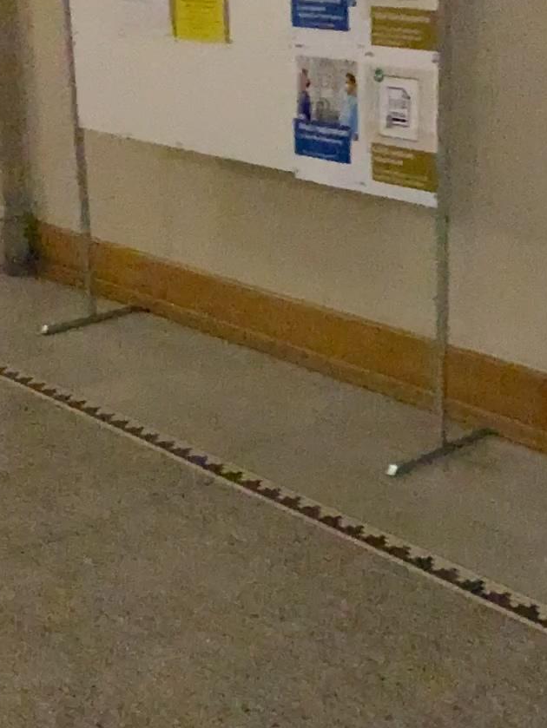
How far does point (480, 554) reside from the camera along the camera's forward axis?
3.31 metres

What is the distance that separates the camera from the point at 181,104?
14.7ft

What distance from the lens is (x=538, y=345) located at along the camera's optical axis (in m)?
3.88

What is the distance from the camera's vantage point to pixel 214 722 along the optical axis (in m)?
2.69

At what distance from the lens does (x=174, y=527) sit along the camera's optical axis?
3520mm

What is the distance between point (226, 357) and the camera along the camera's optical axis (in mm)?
4753

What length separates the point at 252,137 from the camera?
420 centimetres

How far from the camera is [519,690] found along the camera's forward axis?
2.76 metres

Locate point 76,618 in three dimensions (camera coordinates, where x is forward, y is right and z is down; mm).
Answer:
(3089, -426, 554)

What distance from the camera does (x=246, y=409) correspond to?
14.0 feet
